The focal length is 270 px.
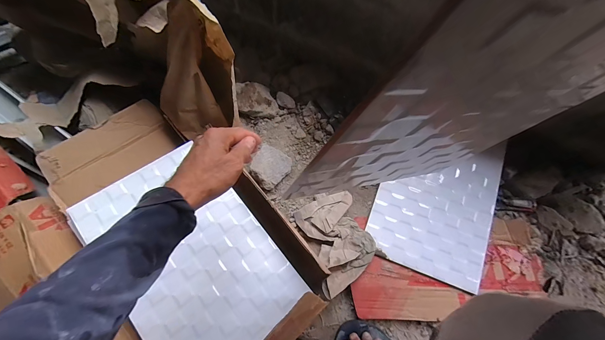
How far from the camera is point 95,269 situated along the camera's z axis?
0.204 m

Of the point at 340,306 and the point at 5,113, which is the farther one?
the point at 5,113

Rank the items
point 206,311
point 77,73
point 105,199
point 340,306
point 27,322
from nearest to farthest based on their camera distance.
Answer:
point 27,322 → point 206,311 → point 105,199 → point 340,306 → point 77,73

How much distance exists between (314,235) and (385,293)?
18.6 centimetres

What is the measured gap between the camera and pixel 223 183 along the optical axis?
30.3cm

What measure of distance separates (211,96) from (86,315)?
0.451 m

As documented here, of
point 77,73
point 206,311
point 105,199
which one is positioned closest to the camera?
point 206,311

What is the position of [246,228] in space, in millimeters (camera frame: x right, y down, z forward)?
(-107, 111, 505)

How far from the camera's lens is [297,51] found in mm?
696

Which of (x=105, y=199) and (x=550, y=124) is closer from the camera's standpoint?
(x=105, y=199)

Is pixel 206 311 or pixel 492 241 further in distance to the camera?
pixel 492 241

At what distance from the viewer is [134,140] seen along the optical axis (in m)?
0.605

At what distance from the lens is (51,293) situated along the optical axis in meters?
0.187

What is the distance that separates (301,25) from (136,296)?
613 millimetres

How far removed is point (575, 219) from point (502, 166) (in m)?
0.214

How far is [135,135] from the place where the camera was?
1.983 ft

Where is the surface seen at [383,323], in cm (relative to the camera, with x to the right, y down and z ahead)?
(16.3, 31.0, 53.8)

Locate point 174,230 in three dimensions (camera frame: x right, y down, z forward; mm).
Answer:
(-123, 58, 255)

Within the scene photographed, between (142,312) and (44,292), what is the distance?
281 millimetres

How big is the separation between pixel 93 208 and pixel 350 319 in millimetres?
528

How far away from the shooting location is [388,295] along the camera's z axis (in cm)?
54.4

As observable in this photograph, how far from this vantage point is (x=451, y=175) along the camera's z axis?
616 mm

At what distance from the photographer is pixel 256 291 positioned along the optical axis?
0.465 m
